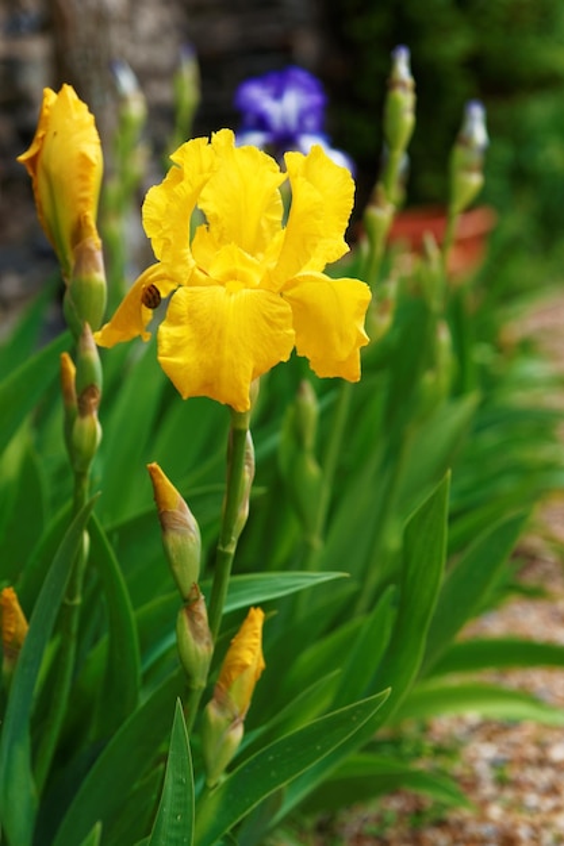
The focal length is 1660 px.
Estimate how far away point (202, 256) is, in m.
0.645
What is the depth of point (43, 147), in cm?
69.9
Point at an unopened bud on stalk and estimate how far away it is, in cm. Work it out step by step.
Pixel: (231, 698)
Edge pixels: (208, 785), (257, 608)
Span in pixels = √((257 − 208)² + (785 − 608)²) = 184 px
Physical span ≈ 7.7 cm
Distance from the camera = focal length × physical span ÷ span in pixels = 1660 × 7.7 ÷ 184 = 69.5 cm
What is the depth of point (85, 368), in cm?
71.0
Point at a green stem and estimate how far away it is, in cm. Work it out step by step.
Pixel: (230, 519)
Edge pixels: (214, 641), (244, 414)
Span in pixels = √((244 − 214)² + (641 − 414)²) = 229 px
Physical span ≈ 9.2 cm
Distance from the camera = focal length × physical span ÷ span in pixels = 1660 × 9.2 ÷ 229 = 66.7 cm
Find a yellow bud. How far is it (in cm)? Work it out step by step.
Pixel: (65, 173)
Edge pixels: (62, 87), (69, 279)
Span in pixels = √((69 − 62)² + (279 − 87)²) = 192 px
Physical span ≈ 8.1 cm
Distance from the camera = focal length × physical span ÷ span in pixels = 1660 × 8.1 ÷ 192 = 70.0 cm
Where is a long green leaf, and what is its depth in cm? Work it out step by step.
Pixel: (403, 633)
Edge pixels: (279, 819), (447, 476)
Span in pixels = √((447 − 279)² + (819 − 476)²) = 382 px
Physical span ≈ 18.1 cm
Distance from the camera = focal length × physical span ÷ span in pixels = 1660 × 18.1 ÷ 382 = 78.7 cm
